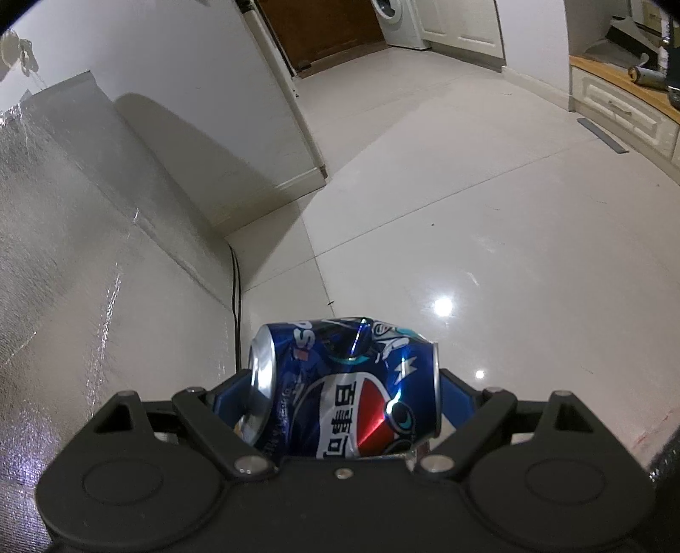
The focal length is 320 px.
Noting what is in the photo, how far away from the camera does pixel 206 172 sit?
86.7 centimetres

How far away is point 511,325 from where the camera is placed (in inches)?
22.38

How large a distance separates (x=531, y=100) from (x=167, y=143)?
4.612 ft

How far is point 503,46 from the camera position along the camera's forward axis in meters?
1.037

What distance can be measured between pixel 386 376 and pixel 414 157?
100.2 cm

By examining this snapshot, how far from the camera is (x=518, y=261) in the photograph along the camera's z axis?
25.12 inches

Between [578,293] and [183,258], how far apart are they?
0.878m

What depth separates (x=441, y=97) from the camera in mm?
1193

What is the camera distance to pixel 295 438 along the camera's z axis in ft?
0.342

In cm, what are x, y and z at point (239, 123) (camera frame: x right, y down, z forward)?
(-31.5, -50.3, 79.4)

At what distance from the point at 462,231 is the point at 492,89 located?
0.972m

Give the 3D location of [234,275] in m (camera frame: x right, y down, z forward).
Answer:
(-0.328, -0.060, 0.884)

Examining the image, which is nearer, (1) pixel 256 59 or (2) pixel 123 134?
(2) pixel 123 134

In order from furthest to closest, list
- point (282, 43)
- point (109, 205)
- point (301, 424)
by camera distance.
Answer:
point (282, 43)
point (109, 205)
point (301, 424)

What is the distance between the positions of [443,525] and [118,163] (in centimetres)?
75.3

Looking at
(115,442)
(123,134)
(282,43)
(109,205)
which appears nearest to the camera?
(115,442)

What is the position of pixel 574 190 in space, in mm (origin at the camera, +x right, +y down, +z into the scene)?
(641, -297, 688)

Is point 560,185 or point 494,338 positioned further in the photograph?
point 560,185

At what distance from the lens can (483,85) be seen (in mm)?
1180

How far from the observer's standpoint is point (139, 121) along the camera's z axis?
65.9 cm

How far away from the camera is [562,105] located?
0.914 metres

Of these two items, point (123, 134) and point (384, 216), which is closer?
point (123, 134)

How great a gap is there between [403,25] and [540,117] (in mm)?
1531
